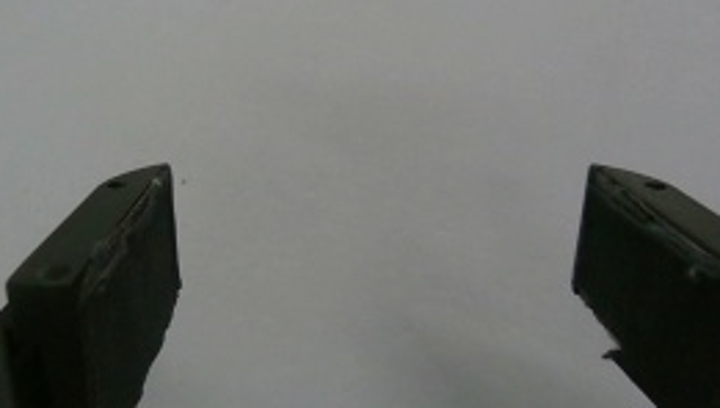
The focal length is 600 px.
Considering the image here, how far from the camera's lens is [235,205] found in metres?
0.158

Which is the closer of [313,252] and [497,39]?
[313,252]

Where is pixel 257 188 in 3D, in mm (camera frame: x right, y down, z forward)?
(-28, -4, 161)

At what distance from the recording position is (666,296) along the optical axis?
76mm

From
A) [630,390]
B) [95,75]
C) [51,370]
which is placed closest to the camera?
[51,370]

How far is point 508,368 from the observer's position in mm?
137

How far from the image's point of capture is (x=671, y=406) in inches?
3.03

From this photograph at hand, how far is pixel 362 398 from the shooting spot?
0.437 feet

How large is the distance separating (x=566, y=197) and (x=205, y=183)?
9.6 cm

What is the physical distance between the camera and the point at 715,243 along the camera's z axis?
7.3 cm

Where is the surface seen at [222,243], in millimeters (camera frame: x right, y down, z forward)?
(-35, 10, 153)

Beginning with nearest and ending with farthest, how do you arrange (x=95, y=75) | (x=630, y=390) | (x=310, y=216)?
(x=630, y=390) → (x=310, y=216) → (x=95, y=75)

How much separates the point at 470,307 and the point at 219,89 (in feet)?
0.321

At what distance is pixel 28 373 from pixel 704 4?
21.7cm

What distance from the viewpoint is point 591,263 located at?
90 mm

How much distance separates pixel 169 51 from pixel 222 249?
77mm

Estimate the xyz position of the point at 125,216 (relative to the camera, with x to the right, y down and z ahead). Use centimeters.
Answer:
(-3.0, 0.2, 7.5)

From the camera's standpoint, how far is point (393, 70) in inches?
7.23

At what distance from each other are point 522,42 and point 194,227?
115 millimetres

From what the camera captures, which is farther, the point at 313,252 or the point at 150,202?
the point at 313,252

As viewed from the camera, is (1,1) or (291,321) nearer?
(291,321)

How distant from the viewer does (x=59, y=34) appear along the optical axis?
194mm

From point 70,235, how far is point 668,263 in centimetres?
7.2
